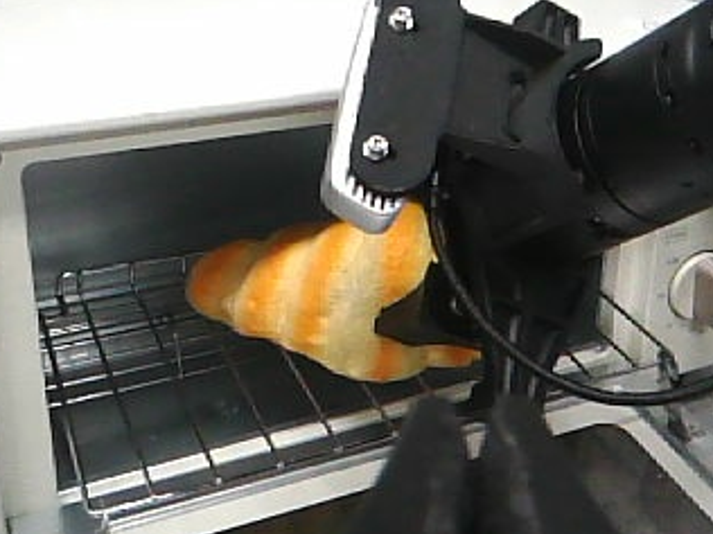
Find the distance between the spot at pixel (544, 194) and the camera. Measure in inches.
around 13 inches
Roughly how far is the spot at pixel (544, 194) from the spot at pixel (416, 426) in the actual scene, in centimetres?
around 23 centimetres
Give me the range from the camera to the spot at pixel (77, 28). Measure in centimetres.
around 47 centimetres
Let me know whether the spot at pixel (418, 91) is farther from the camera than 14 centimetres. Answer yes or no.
yes
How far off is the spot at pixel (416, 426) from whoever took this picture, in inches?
around 4 inches
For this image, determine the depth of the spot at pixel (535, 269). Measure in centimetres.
around 36 centimetres
